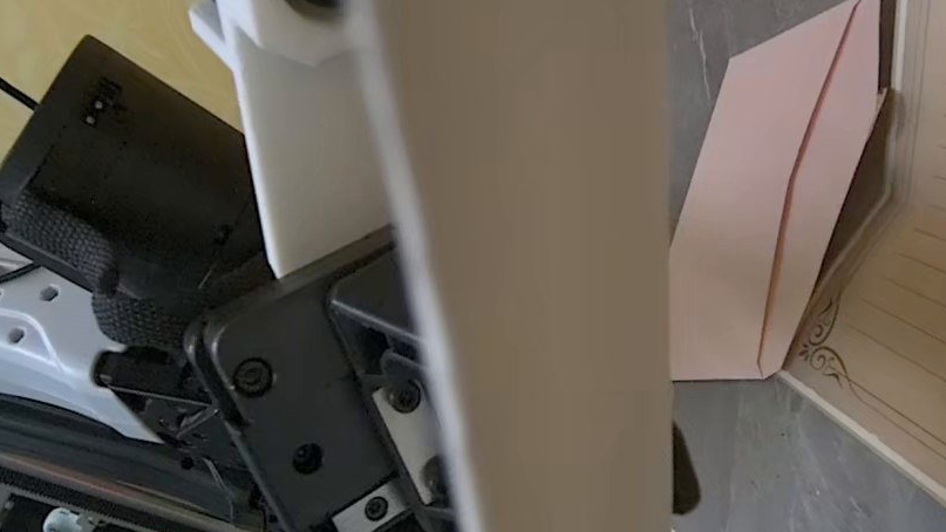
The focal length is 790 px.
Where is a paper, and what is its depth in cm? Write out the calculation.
Pixel: (795, 111)
Endpoints: (710, 377), (826, 12)
Size in the image = √((826 - 710)² + (377 - 12)²) = 383 px
True size ≈ 21.5 cm
Depth = focal length × true size / size in the image = 790 × 21.5 / 383 = 44.3 cm
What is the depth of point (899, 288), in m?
0.340
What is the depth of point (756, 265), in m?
0.418
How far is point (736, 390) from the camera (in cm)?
39.7
